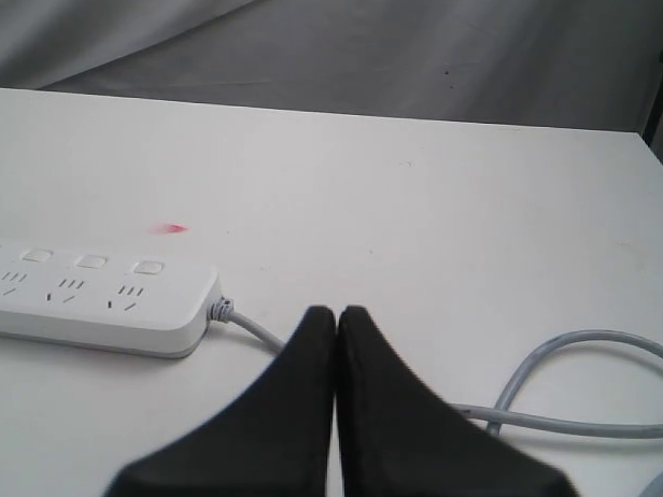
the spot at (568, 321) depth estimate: 38.8 centimetres
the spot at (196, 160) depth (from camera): 57.1 centimetres
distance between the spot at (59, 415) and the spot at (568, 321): 33.8 centimetres
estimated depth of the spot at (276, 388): 8.1 centimetres
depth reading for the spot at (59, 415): 31.2 centimetres
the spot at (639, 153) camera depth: 61.3 centimetres
